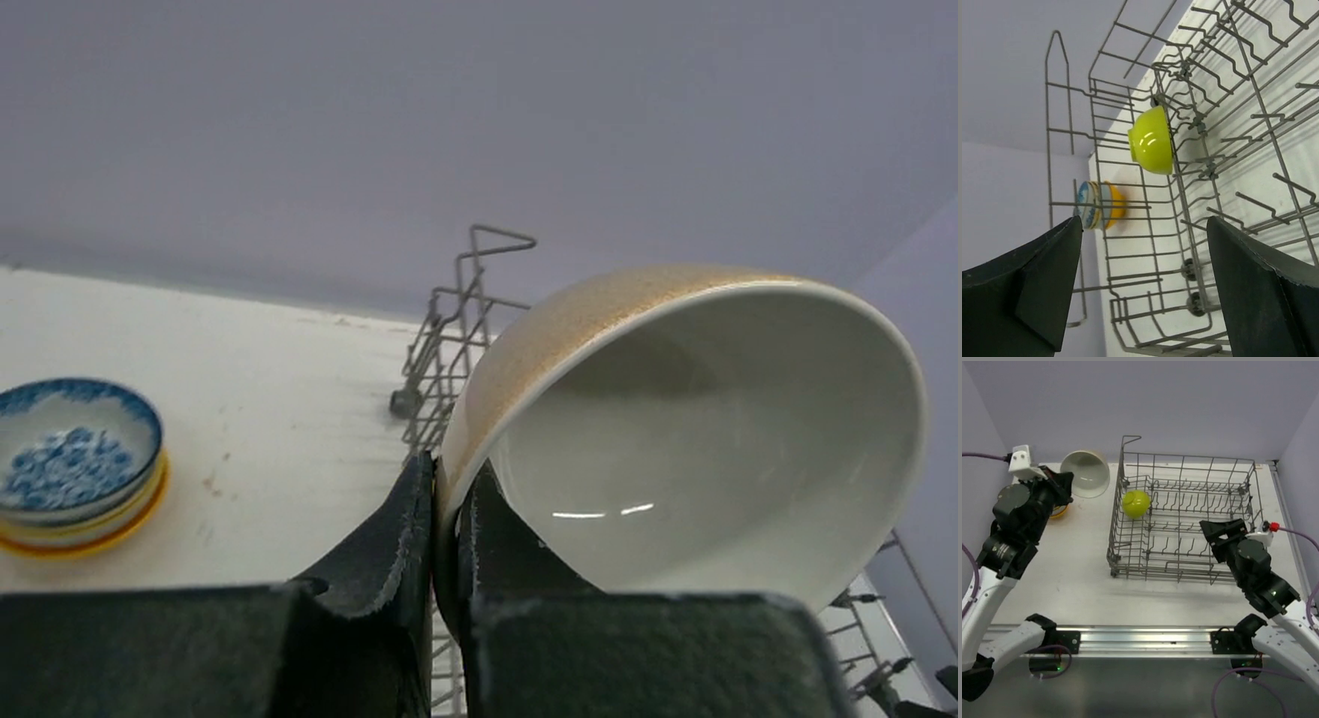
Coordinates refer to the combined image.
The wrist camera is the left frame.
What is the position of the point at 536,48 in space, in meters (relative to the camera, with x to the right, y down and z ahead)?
(0.043, -0.283, 0.520)

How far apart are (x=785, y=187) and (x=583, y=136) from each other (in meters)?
0.285

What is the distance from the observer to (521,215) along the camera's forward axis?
0.667m

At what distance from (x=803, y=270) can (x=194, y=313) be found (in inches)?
31.54

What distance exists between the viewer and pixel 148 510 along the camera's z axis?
442mm

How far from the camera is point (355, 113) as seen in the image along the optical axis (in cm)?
53.8

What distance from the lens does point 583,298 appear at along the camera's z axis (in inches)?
5.04

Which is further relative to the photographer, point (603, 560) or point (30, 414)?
point (30, 414)

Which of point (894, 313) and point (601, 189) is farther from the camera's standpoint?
point (894, 313)

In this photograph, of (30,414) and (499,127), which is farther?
(499,127)

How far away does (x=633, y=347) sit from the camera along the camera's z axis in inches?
6.87

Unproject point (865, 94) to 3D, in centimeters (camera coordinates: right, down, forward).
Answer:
(40.4, -28.9, 62.0)

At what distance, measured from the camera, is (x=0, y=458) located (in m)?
0.399

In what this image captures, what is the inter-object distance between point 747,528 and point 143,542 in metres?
0.477

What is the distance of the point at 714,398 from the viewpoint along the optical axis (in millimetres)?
176

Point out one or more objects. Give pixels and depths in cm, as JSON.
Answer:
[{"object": "beige bowl", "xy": [705, 433], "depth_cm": 17.9}]

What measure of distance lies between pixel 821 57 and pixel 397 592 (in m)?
0.700

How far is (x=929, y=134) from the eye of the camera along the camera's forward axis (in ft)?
2.227
